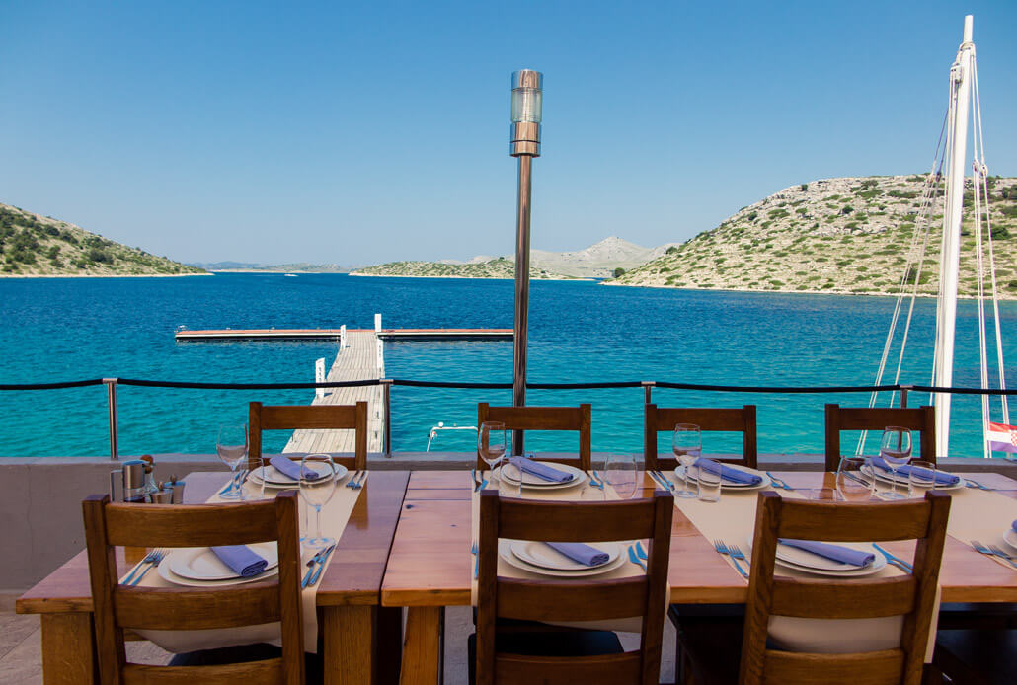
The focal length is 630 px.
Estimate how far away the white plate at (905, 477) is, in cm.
216.6
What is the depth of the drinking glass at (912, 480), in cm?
209.0
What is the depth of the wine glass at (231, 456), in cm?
185.8
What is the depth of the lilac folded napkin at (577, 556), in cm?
142.7
